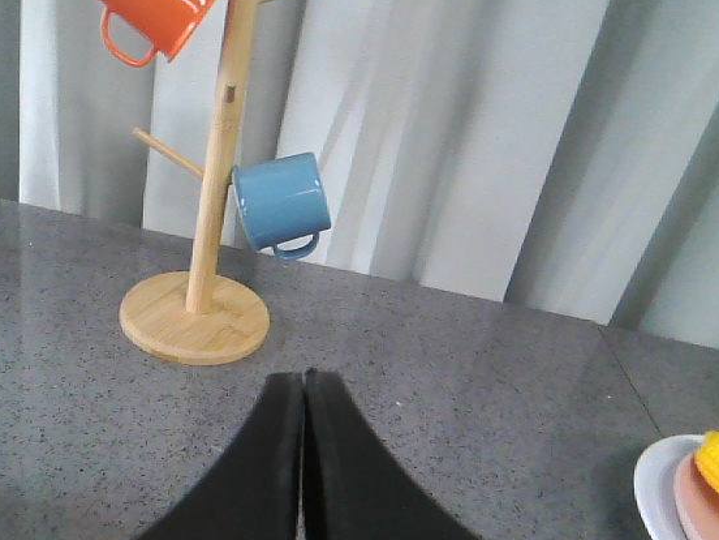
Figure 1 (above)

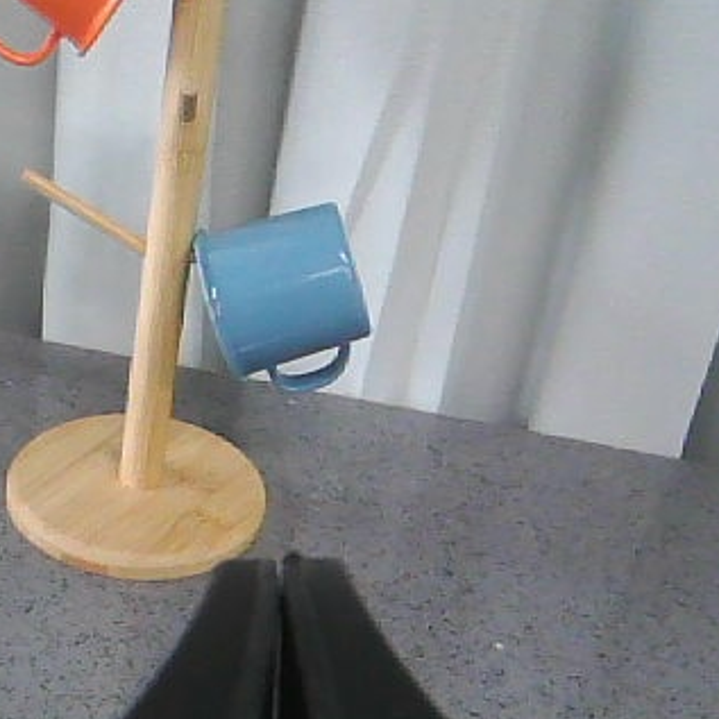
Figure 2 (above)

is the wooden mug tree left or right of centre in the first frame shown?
left

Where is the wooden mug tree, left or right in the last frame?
left

